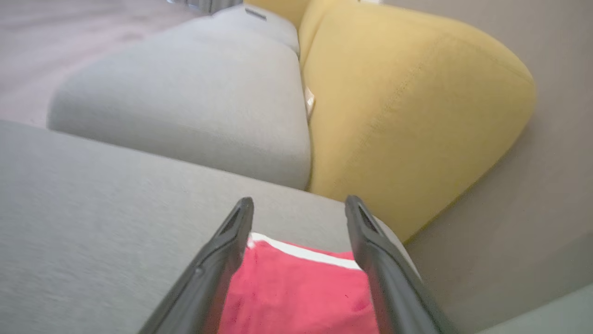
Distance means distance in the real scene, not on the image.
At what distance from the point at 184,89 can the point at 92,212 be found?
396 millimetres

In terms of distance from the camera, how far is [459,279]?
492 millimetres

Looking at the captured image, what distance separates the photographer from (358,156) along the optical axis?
1.499ft

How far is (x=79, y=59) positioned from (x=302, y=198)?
5.294 ft

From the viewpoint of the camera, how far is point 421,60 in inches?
14.13

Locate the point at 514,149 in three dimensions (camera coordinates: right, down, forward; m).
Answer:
(0.430, -0.072, 0.437)

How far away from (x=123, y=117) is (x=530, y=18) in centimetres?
88.7

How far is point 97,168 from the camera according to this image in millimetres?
281

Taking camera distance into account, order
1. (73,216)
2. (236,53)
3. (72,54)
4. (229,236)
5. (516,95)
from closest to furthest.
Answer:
(229,236), (73,216), (516,95), (236,53), (72,54)

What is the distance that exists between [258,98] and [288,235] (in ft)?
1.551

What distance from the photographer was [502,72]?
0.349m

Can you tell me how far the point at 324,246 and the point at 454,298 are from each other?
0.398 metres

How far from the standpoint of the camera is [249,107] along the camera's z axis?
58.4cm

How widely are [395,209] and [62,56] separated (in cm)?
179.1

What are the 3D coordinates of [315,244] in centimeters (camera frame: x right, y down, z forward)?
(2.4, 7.8, 30.4)

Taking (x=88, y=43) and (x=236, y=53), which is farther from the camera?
(x=88, y=43)

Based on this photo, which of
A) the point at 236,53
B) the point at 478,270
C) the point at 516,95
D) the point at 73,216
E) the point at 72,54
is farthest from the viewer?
the point at 72,54

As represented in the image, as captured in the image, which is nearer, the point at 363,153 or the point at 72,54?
the point at 363,153

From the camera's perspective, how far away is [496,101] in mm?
362

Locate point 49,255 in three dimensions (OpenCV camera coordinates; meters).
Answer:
(-0.212, 0.060, 0.186)

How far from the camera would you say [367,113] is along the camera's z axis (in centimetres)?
43.6

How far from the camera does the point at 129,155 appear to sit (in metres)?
0.319

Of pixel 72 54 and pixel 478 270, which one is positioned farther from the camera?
pixel 72 54
